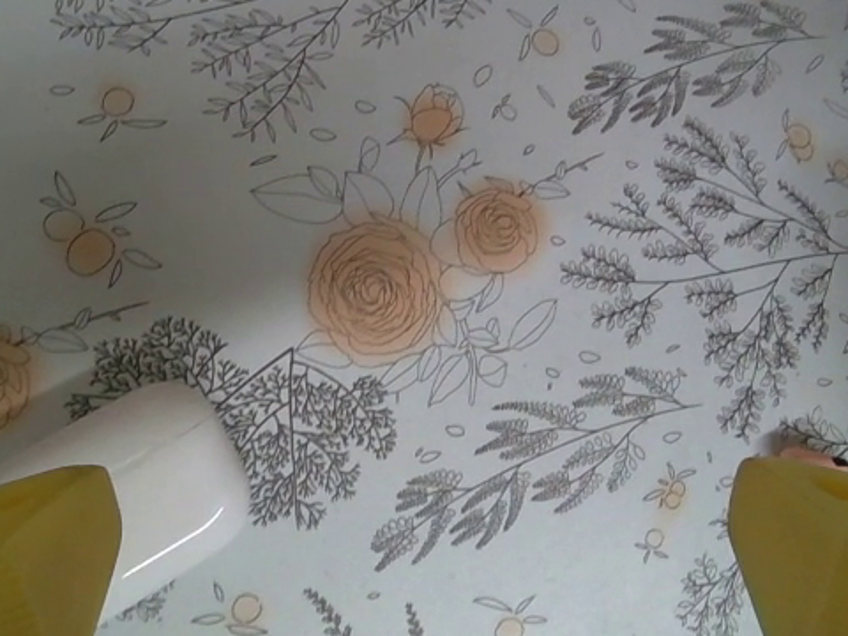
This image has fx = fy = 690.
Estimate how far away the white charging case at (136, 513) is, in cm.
16.5
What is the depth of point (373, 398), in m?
0.19
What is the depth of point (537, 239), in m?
0.21
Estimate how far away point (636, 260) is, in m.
0.22
